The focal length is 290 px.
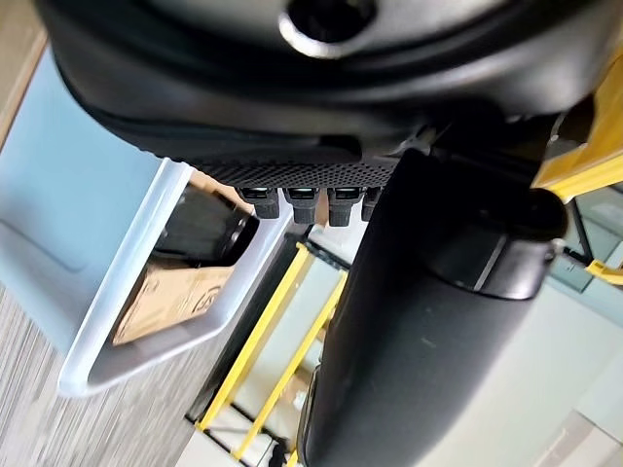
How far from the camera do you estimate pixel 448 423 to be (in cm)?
6.8

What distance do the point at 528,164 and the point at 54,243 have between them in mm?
475

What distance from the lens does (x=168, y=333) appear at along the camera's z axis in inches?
21.00

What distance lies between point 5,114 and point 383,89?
0.562 meters

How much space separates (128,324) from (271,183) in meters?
0.438

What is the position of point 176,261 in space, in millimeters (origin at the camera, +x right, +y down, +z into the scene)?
(-237, 26, 469)

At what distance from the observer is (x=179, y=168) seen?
30.3 cm

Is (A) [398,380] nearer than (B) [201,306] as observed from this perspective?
Yes

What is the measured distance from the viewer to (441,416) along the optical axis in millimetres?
66

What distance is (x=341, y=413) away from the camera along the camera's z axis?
7.2cm

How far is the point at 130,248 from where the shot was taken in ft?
1.026

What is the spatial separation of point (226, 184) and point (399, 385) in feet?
0.265

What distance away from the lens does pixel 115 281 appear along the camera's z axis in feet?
1.040

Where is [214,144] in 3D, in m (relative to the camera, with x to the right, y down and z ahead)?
(-0.024, -0.022, 0.064)

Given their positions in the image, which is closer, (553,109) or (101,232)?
(553,109)

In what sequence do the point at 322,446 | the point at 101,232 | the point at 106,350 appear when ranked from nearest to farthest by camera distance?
the point at 322,446, the point at 101,232, the point at 106,350

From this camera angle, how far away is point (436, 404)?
0.064 m

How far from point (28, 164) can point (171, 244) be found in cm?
19.4

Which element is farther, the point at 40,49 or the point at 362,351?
the point at 40,49

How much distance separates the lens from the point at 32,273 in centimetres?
36.3

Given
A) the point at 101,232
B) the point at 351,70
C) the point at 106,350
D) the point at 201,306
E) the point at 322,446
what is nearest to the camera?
the point at 351,70

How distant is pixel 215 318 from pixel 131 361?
23.6 centimetres

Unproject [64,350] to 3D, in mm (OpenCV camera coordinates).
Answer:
(-300, 122, 336)
